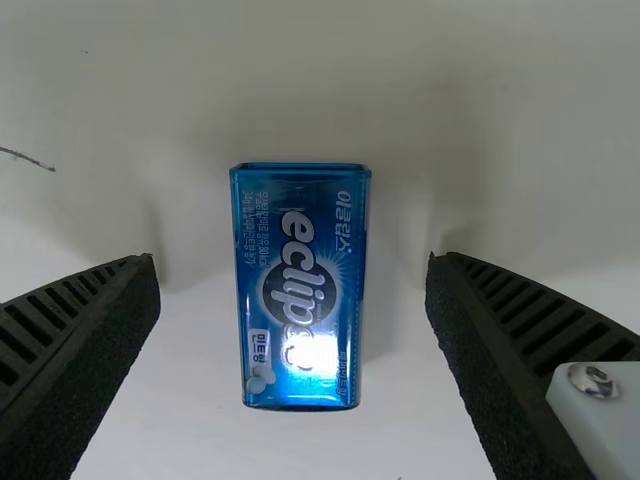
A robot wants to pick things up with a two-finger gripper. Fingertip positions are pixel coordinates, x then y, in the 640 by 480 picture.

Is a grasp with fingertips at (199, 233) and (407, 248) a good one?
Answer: Yes

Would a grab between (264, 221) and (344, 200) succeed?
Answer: No

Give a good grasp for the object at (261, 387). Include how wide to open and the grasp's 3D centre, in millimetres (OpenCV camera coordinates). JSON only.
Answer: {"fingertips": [[210, 281], [394, 284]], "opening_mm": 61, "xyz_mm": [-6, 14, 130]}

